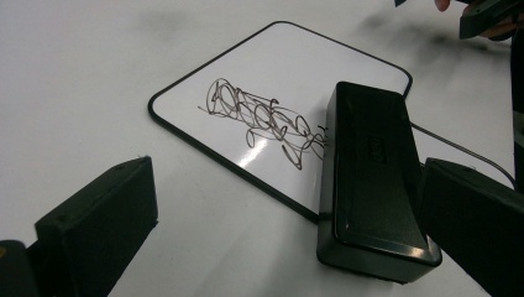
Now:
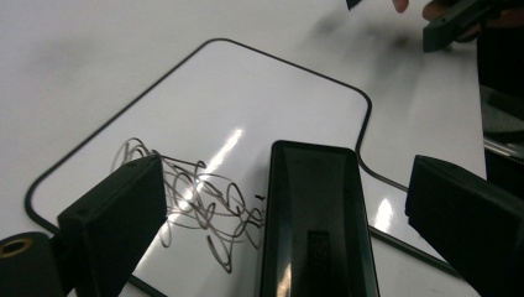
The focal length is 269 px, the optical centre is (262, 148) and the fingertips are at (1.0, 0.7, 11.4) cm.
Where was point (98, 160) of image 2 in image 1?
[196, 89]
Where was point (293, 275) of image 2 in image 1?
[357, 159]
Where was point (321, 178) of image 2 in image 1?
[376, 107]
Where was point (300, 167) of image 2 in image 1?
[360, 98]
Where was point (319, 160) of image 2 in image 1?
[374, 96]
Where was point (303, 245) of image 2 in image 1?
[364, 143]
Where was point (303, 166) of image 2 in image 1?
[361, 98]
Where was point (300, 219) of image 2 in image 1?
[362, 128]
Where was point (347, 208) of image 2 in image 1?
[397, 126]
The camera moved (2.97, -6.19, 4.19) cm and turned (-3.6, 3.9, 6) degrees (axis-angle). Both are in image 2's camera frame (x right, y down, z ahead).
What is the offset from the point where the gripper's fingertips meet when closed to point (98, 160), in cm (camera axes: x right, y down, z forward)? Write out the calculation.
Match in image 1: (196, 89)
Lens distortion: small
Corrected for the turn = (196, 89) rotated by (3.6, -3.9, -6) degrees = (168, 78)
Parallax in y = 78 - 160 = -82 px
Pixels from centre = 78 - 148 = -70 px
Depth = (focal length * move down - pixels from centre * move ahead) / parallax = (269 * (-6.19) - (-70) * 4.19) / (-82) = (-1665.11 - (-293.3)) / (-82) = -1371.81 / (-82) = 16.7 cm
Right of the camera = (x - centre x) * depth / focal length = (98 - 262) * 16.7 / 269 = -10.2 cm
Down from the camera = (y - centre y) * depth / focal length = (160 - 148) * 16.7 / 269 = 0.7 cm
From the fingertips = (right, down, depth) - fingertips = (-10.2, 0.7, 16.7) - (1.0, 0.7, 11.4) = (-11.2, 0.0, 5.3) cm
Between the fingers? no
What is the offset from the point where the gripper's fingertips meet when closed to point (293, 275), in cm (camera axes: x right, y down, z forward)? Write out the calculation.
Match in image 1: (357, 159)
Lens distortion: small
Corrected for the turn = (357, 159) rotated by (3.6, -3.9, -6) degrees = (337, 133)
Parallax in y = 133 - 275 = -142 px
Pixels from centre = 133 - 148 = -15 px
Depth = (focal length * move down - pixels from centre * move ahead) / parallax = (269 * (-6.19) - (-15) * 4.19) / (-142) = (-1665.11 - (-62.85)) / (-142) = -1602.26 / (-142) = 11.3 cm
Right of the camera = (x - centre x) * depth / focal length = (293 - 262) * 11.3 / 269 = 1.3 cm
Down from the camera = (y - centre y) * depth / focal length = (275 - 148) * 11.3 / 269 = 5.3 cm
From the fingertips = (right, down, depth) - fingertips = (1.3, 5.3, 11.3) - (1.0, 0.7, 11.4) = (0.3, 4.6, -0.1) cm
Between the fingers? no
